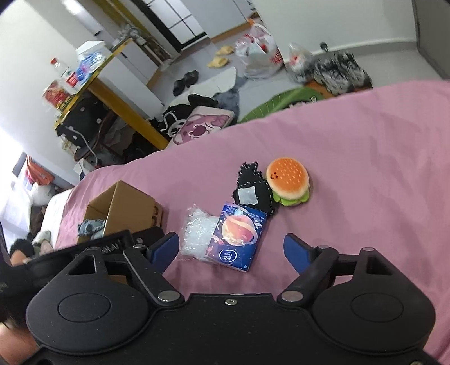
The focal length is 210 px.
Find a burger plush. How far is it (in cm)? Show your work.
Position in the image: (288, 181)
Opposite edges: (270, 188), (308, 174)
Apparent span = √((308 - 270)² + (188 - 174)²) = 40 px
Actual span ≈ 4.7 cm
Distance = focal length · actual span / apparent span = 210 · 4.7 / 40 = 24.7 cm
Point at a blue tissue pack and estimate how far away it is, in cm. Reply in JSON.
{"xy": [238, 236], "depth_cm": 22.9}
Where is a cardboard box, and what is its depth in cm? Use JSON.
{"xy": [132, 205], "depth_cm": 29.4}
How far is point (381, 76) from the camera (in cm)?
75.6
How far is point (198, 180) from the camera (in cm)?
34.1
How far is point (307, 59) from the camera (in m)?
0.880
